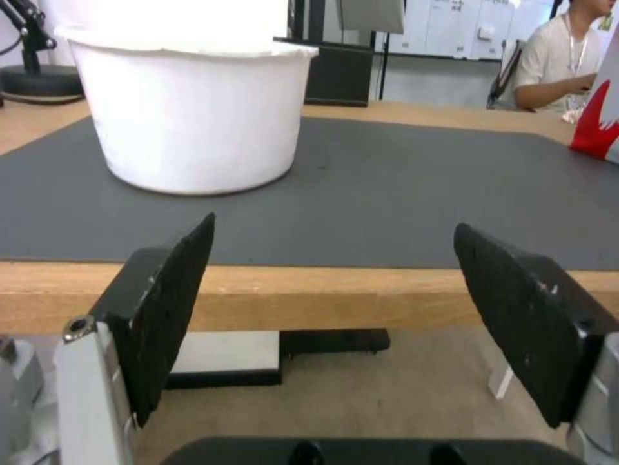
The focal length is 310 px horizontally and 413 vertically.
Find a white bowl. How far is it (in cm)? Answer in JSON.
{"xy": [194, 117], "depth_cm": 24.4}
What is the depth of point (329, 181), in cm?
33.6
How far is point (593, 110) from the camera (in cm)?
49.5
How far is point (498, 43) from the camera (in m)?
2.83
